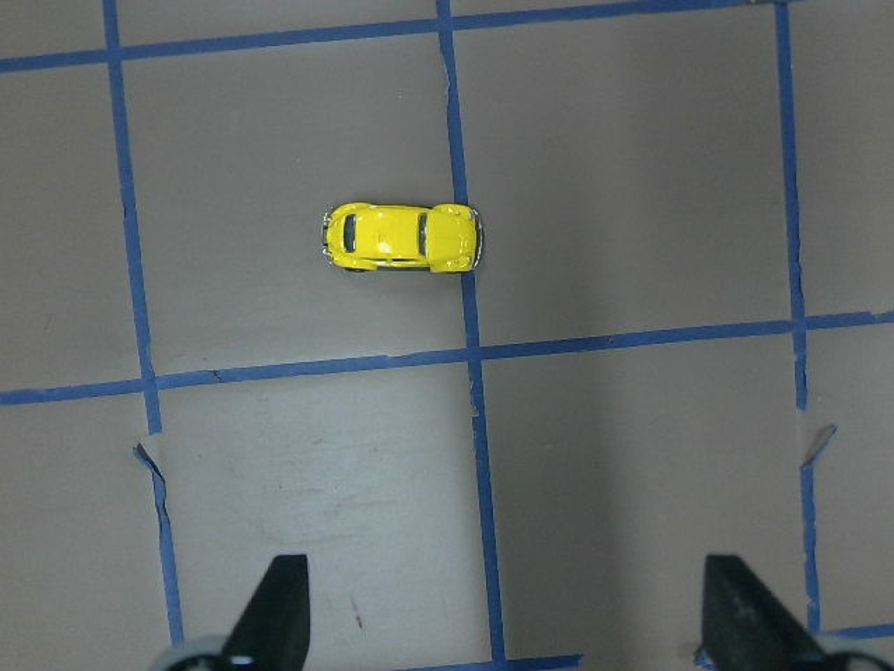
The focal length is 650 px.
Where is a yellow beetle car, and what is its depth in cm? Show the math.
Location: (368, 236)
Edge pixels: (323, 236), (482, 238)
Apparent size = √((482 - 323)² + (238 - 236)²) = 159 px
Actual size ≈ 11.3 cm
Distance = focal length × actual size / apparent size = 650 × 11.3 / 159 = 46.2 cm
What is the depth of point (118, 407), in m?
0.48
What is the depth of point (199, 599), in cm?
48.9
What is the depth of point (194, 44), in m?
0.47
